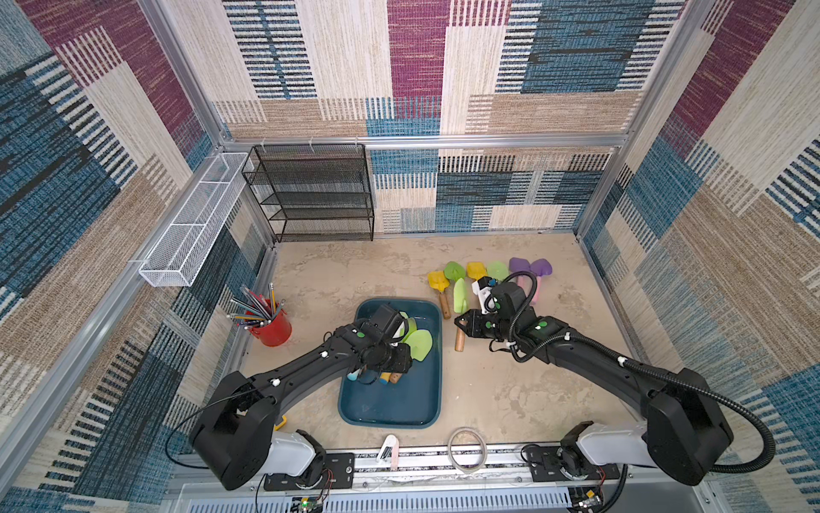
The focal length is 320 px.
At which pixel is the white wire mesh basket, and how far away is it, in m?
(178, 257), 0.718 m
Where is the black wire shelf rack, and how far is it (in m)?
(303, 191), 1.110 m
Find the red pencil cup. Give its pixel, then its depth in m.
(278, 331), 0.973 m
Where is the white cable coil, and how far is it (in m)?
(465, 471), 0.746 m
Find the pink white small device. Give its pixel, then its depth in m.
(388, 455), 0.758 m
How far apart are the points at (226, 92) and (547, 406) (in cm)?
117.4
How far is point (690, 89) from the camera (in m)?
0.765
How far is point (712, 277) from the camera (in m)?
0.722
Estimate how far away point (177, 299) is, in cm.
77.8
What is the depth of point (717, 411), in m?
0.441
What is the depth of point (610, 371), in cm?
49.7
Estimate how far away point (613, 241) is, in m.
1.082
